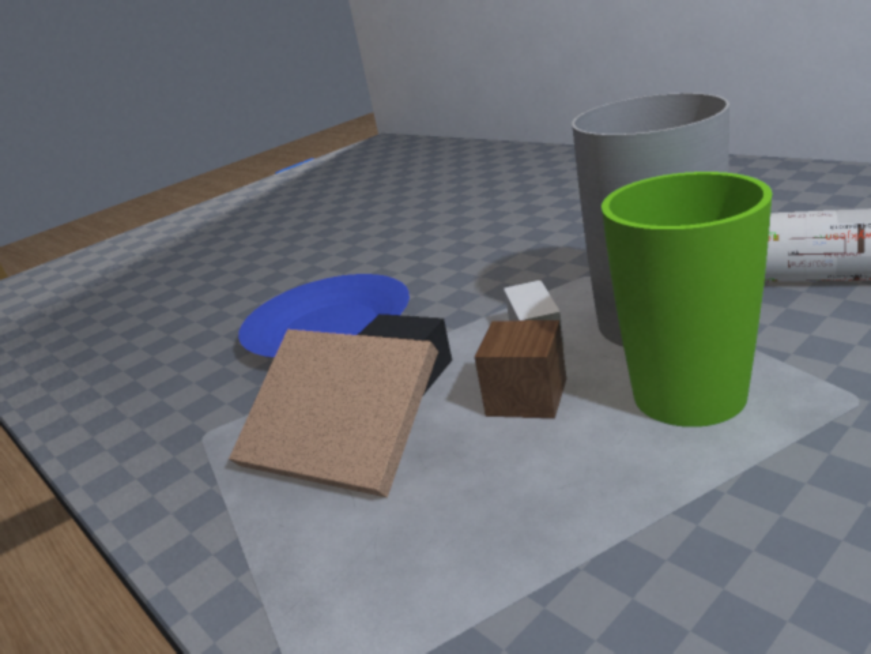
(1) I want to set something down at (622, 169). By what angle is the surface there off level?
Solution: 90 deg
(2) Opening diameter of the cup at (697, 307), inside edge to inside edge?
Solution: 86 millimeters
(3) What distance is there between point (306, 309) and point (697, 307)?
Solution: 416 millimeters
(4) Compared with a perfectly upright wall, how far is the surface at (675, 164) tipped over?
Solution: 0 deg
